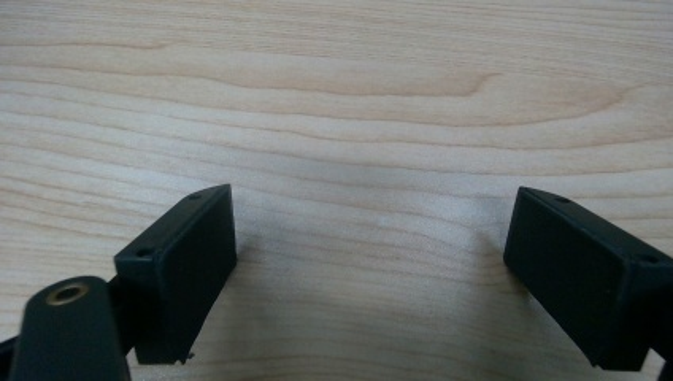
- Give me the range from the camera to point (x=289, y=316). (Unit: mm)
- 120 millimetres.
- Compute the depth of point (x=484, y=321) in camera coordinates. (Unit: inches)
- 4.7 inches.
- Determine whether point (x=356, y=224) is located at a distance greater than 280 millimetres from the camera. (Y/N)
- N.
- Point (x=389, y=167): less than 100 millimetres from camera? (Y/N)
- N.
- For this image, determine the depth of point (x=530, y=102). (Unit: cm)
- 14.1 centimetres.
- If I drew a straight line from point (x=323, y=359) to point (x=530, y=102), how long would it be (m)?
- 0.128 metres.
